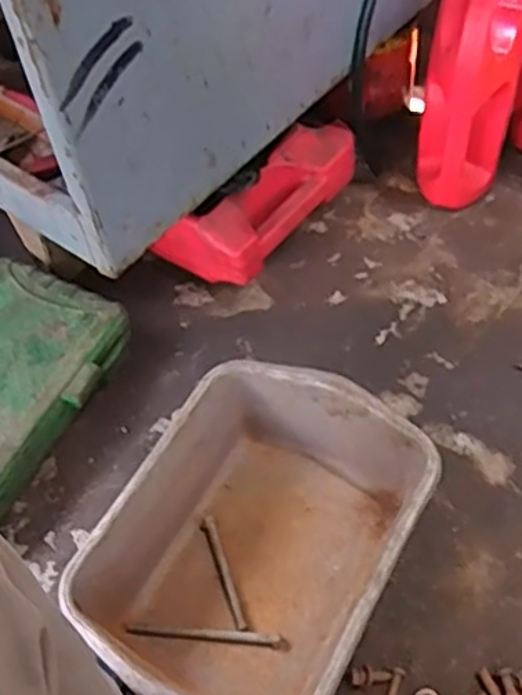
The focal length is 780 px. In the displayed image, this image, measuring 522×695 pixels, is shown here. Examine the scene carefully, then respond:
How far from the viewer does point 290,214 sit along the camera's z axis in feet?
3.41

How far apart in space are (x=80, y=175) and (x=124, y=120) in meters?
0.07

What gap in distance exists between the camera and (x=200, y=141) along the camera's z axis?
85.3 cm

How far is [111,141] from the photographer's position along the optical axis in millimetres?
750

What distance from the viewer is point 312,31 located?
0.91m

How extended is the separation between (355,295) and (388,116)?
33.5cm

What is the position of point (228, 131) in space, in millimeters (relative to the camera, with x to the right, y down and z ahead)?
(-37, -237, 876)

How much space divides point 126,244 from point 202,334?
0.726ft

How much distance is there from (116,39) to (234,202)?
1.121 ft

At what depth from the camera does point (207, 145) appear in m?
0.86

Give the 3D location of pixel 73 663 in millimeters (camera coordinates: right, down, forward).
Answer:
(-126, 214, 510)

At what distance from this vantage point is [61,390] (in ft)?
2.94

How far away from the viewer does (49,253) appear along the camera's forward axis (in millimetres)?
1013

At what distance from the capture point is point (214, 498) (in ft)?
2.83

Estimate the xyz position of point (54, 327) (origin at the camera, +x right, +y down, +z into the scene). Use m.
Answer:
(-0.253, -0.022, 0.950)

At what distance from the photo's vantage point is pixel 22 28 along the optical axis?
24.25 inches

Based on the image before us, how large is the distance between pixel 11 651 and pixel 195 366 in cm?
63.8
